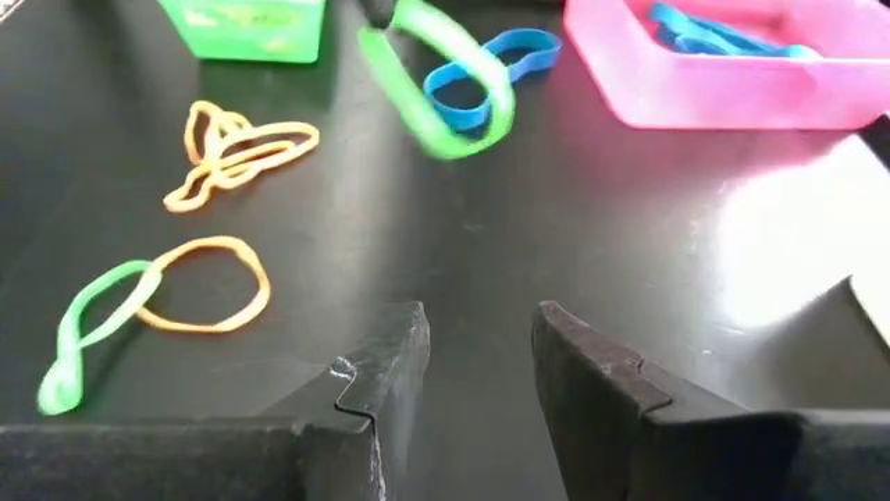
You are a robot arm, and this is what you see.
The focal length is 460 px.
How much more must the gripper move forward for its fingers to be level with the pink basket seen at (669, 89)?
0.241 meters

Which way to the pink basket seen at (669, 89) from the tool tip, left or right?
right

Tell me the up/down offset of the pink basket seen at (669, 89) relative to the end effector's line of sight in the wrist image.
0.048 meters up

